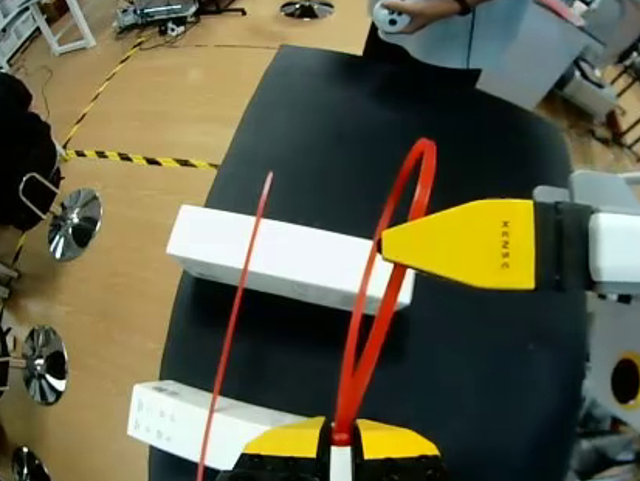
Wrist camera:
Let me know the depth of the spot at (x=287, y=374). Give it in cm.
40.5
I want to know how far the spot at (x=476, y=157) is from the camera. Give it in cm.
55.0
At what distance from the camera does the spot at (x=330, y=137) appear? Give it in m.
0.543
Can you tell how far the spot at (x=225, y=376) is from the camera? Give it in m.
0.401
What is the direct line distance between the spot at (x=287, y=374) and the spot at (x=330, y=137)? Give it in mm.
383
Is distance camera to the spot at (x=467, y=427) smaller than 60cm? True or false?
True
